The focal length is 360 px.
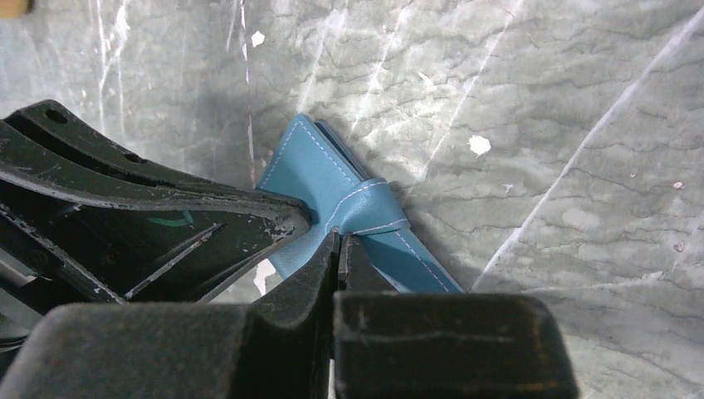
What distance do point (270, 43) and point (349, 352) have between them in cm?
16.1

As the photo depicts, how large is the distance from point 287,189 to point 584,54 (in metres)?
0.125

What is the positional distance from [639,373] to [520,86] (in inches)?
4.06

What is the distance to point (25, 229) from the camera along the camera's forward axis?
0.125m

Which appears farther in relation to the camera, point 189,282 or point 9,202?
point 189,282

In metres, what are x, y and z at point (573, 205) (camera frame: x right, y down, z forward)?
(0.069, 0.003, 0.115)

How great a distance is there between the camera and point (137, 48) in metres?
0.223

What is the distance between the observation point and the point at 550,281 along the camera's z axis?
0.126 m

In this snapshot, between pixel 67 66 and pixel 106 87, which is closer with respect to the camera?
pixel 106 87

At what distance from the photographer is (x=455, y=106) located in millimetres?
126

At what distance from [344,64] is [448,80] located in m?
0.044

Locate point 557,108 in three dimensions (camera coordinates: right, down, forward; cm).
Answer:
(6.1, -2.7, 10.9)

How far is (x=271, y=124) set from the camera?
178 millimetres

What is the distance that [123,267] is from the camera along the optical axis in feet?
0.493

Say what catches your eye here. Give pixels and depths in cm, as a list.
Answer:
- card holder [310, 165]: 15.8 cm

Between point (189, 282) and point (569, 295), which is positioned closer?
point (569, 295)

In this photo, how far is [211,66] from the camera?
19.0 cm

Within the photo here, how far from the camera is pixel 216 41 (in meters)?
0.182
